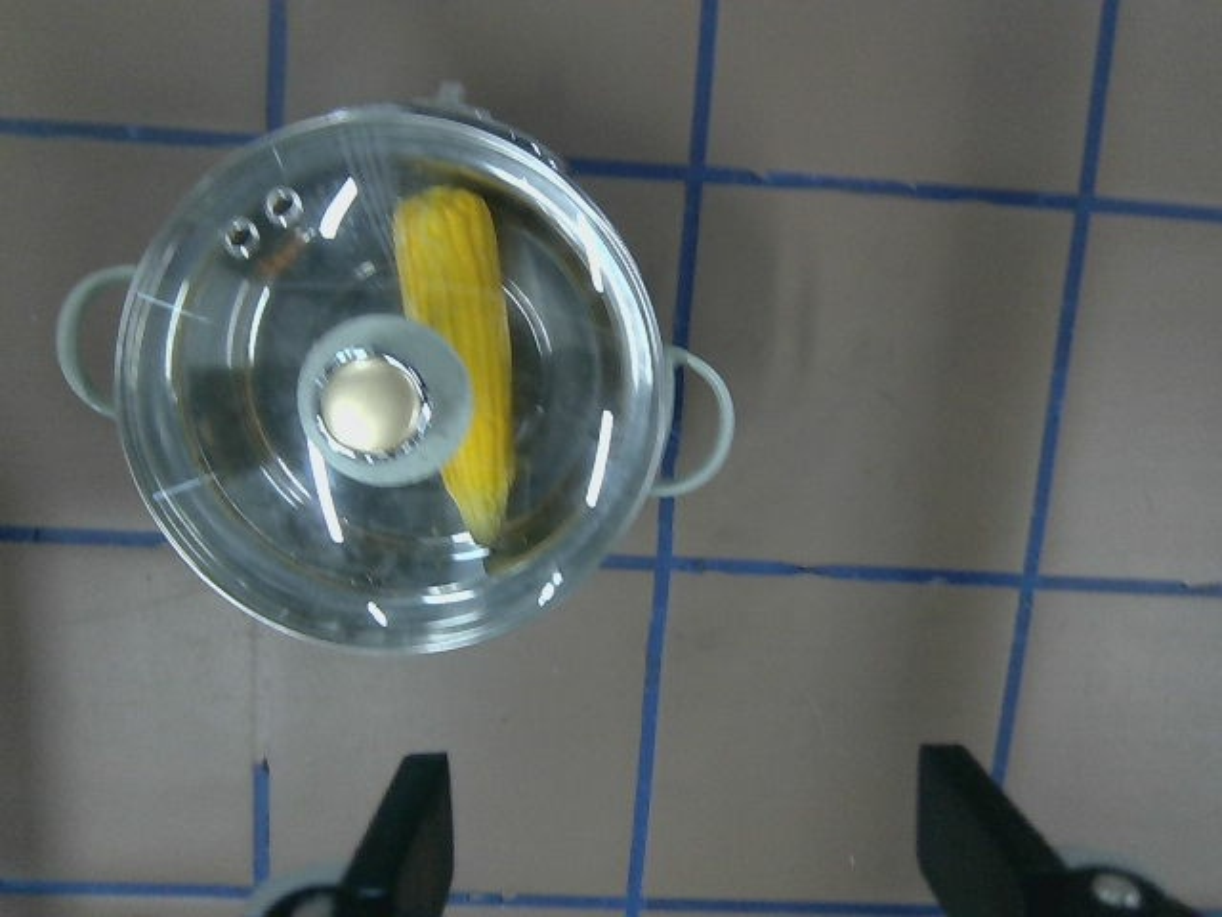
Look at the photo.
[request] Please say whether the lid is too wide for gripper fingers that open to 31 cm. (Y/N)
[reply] N
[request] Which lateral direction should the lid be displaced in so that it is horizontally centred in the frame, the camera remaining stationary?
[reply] Right
